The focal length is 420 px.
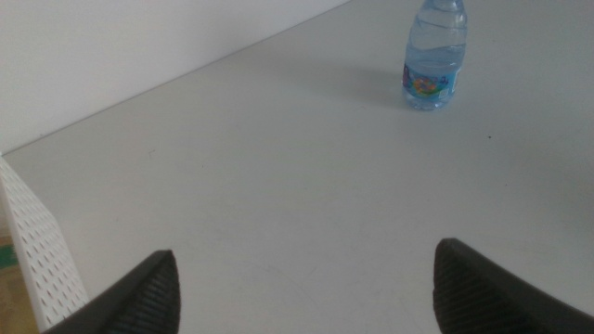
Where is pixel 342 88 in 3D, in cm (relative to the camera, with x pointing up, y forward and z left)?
(10.4, 55.8, -6.2)

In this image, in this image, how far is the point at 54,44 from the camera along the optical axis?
49.3 centimetres

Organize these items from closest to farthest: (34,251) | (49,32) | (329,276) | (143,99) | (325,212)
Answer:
1. (34,251)
2. (329,276)
3. (325,212)
4. (49,32)
5. (143,99)

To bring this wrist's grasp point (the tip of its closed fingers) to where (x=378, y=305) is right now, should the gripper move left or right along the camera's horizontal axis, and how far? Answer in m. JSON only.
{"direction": "right", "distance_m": 0.069}

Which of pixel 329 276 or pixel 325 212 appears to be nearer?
pixel 329 276

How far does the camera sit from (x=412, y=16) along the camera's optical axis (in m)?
0.645

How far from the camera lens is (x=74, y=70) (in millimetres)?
527

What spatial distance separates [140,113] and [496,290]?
54.9 cm

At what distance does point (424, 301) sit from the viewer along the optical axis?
0.371 meters

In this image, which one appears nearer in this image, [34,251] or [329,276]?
[34,251]

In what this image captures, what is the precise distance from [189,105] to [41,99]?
0.591 ft

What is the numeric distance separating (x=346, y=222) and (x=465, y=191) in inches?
5.05

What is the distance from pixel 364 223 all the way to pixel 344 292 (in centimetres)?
7.6

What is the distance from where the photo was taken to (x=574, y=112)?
0.490 m

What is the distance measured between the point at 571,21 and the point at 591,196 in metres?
0.310

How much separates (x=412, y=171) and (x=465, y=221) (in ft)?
0.254

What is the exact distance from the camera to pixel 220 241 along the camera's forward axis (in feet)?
1.414

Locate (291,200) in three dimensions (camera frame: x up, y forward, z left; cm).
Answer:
(-3.7, 45.4, 0.5)

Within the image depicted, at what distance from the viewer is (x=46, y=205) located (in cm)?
48.2

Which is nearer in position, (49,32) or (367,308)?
(367,308)

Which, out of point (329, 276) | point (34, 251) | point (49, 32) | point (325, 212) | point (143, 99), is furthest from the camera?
point (143, 99)

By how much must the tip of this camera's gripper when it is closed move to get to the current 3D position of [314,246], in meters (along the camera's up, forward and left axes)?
(-0.048, 0.297, -0.014)

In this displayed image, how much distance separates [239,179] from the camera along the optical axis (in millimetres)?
479

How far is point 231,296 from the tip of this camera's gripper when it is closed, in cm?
29.4

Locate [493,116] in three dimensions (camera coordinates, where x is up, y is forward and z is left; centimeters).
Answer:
(6.0, 50.0, -23.3)

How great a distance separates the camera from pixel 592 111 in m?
0.488

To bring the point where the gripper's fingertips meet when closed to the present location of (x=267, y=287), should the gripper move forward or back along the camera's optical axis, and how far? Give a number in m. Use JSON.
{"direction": "forward", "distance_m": 0.275}
